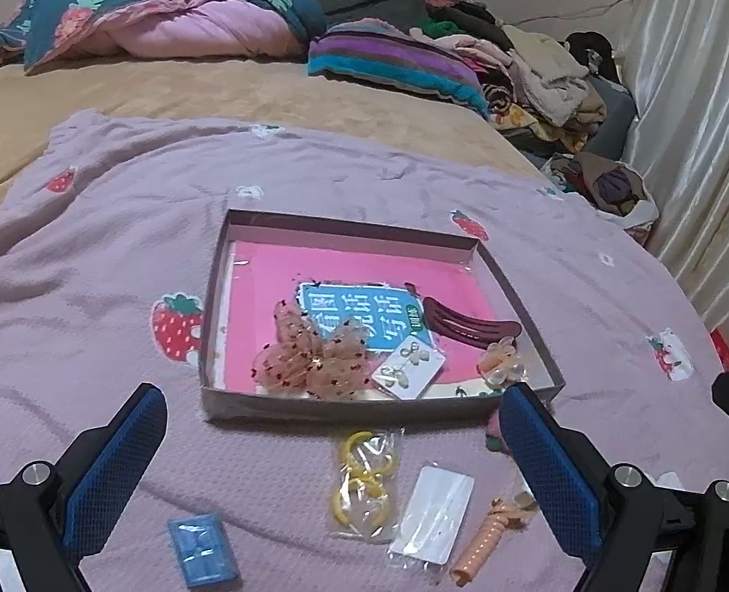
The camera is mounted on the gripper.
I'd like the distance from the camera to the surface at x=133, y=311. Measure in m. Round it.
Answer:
0.31 meters
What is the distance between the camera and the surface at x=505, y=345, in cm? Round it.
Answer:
37 centimeters
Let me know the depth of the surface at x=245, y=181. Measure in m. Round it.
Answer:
0.51 meters
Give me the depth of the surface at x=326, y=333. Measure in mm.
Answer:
356 millimeters
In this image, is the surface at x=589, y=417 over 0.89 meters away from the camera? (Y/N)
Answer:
N
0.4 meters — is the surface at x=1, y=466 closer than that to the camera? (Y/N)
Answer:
Y
